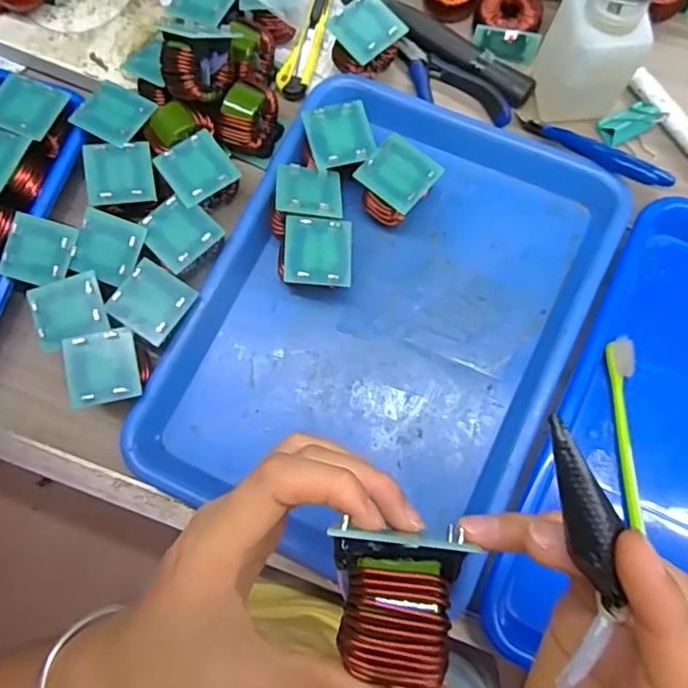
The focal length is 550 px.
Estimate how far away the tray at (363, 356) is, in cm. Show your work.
Endpoints: (363, 78), (184, 504)
Real size ≈ 32.4 cm
Apparent size = √((363 − 184)² + (504 − 78)²) = 462 px
Distance = focal length × real size / apparent size = 550 × 32.4 / 462 = 38.6 cm
